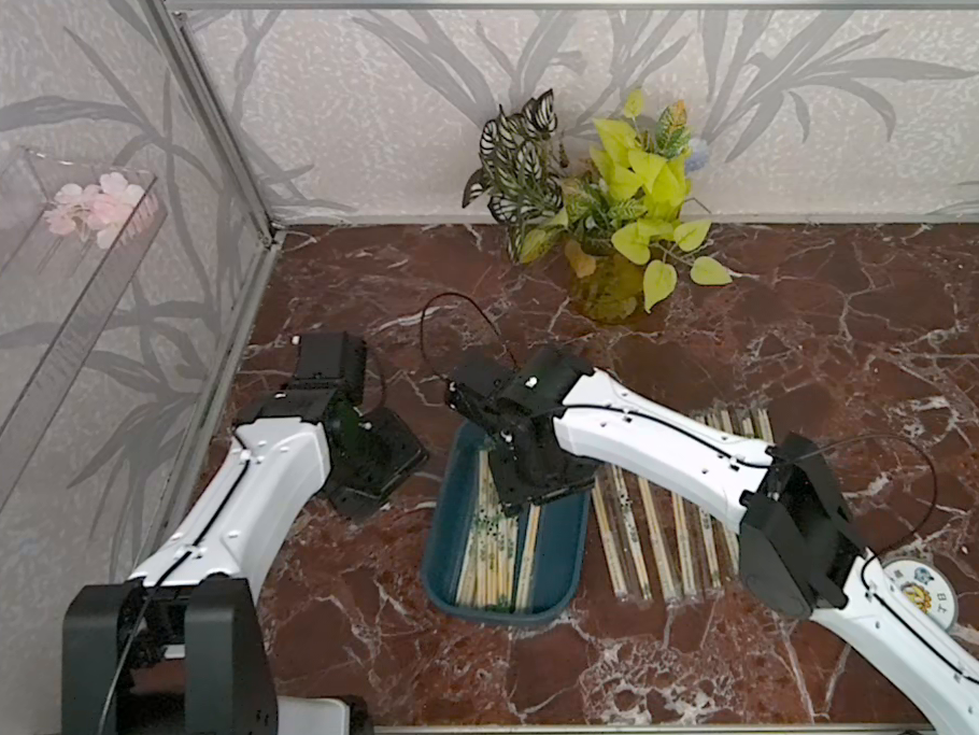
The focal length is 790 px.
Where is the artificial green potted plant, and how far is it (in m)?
(616, 217), 0.929 m
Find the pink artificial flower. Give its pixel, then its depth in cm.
(115, 212), 77.0 cm
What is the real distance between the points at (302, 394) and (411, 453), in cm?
17.4
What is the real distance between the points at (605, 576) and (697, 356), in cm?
32.6
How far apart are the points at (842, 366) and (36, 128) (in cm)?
96.6
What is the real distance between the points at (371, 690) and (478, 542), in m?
0.18
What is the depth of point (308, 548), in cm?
90.8
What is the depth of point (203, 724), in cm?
42.1
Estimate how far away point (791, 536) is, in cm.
59.0
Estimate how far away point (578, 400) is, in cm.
66.9
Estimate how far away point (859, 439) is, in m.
0.99
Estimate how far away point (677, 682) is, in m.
0.81
